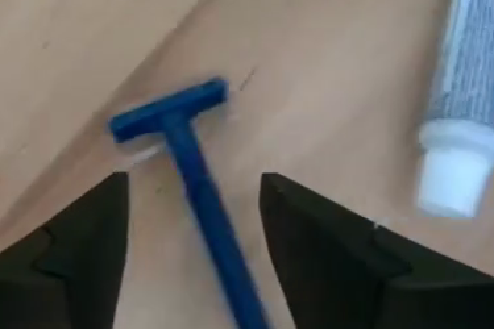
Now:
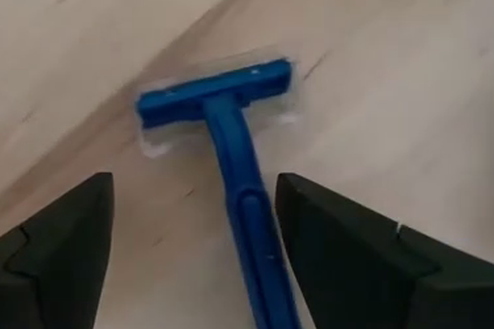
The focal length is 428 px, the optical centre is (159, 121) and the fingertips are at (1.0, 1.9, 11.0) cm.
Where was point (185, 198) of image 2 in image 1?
[154, 195]
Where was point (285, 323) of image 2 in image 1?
[249, 303]
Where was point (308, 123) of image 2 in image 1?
[249, 122]
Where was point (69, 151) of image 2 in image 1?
[61, 168]
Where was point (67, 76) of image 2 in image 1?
[53, 109]
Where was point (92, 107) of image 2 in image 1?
[75, 130]
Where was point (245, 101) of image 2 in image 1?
[193, 113]
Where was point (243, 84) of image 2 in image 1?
[187, 102]
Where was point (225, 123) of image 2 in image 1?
[179, 132]
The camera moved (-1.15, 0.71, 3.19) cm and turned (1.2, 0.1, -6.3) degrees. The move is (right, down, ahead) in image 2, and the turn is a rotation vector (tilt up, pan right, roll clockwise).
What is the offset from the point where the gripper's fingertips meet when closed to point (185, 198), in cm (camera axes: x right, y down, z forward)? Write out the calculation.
Same point in image 1: (154, 195)
Lens distortion: small
With the camera's turn undone = (154, 195) rotated by (-1.2, -0.1, 6.3) degrees = (145, 203)
Parallax in x = 145 - 185 = -40 px
Pixels from centre = 145 - 159 = -14 px
Depth = (focal length * move right - pixels from centre * move ahead) / parallax = (428 * (-1.15) - (-14) * 3.19) / (-40) = (-492.2 - (-44.66)) / (-40) = -447.54 / (-40) = 11.2 cm
Right of the camera = (x - centre x) * depth / focal length = (185 - 159) * 11.2 / 428 = 0.7 cm
Down from the camera = (y - centre y) * depth / focal length = (198 - 121) * 11.2 / 428 = 2.0 cm
From the fingertips = (right, down, depth) - fingertips = (0.7, 2.0, 11.2) - (1.0, 1.9, 11.0) = (-0.3, 0.1, 0.2) cm
Would closing now pinch that exact spot? yes
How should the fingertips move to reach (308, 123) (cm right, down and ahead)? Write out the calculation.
Same point in image 1: (249, 122)
Lens distortion: small
With the camera's turn undone = (249, 122) rotated by (-1.2, -0.1, 6.3) degrees = (247, 141)
Parallax in x = 247 - 308 = -61 px
Pixels from centre = 247 - 159 = 88 px
Depth = (focal length * move right - pixels from centre * move ahead) / parallax = (428 * (-1.15) - 88 * 3.19) / (-61) = (-492.2 - 280.72) / (-61) = -772.92 / (-61) = 12.7 cm
Right of the camera = (x - centre x) * depth / focal length = (308 - 159) * 12.7 / 428 = 4.4 cm
Down from the camera = (y - centre y) * depth / focal length = (123 - 121) * 12.7 / 428 = 0.1 cm
From the fingertips = (right, down, depth) - fingertips = (4.4, 0.1, 12.7) - (1.0, 1.9, 11.0) = (3.4, -1.8, 1.7) cm
Would closing now pinch that exact spot? no
